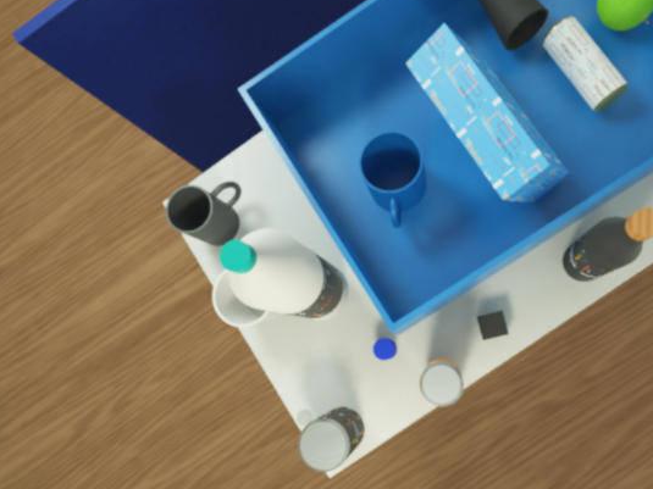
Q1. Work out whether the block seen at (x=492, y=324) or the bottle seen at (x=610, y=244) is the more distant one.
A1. block

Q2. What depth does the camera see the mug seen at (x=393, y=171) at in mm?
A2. 765

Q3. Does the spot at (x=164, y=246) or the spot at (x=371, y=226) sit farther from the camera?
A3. spot at (x=164, y=246)

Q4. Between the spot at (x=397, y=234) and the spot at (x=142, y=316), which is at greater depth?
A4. spot at (x=142, y=316)

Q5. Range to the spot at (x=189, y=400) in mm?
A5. 1502

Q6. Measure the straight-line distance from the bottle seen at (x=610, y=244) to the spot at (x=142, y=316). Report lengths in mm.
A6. 1411

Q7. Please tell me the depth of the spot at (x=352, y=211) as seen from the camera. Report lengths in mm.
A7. 773

